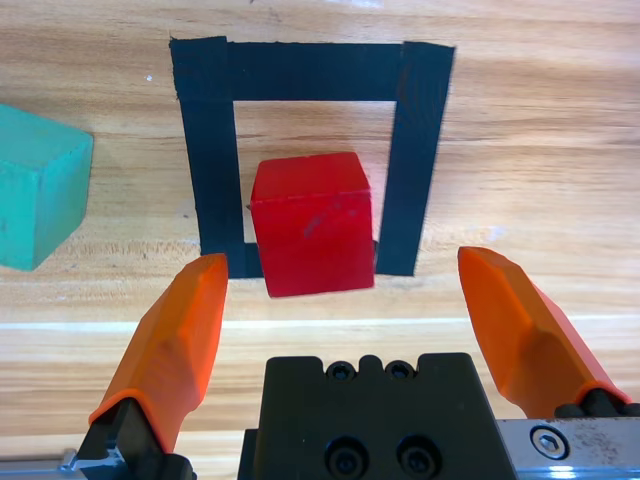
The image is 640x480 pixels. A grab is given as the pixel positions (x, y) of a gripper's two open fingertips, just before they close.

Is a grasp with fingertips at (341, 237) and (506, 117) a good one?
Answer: No

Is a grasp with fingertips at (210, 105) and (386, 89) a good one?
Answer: No

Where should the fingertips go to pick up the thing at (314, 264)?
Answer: [[237, 218], [389, 201]]

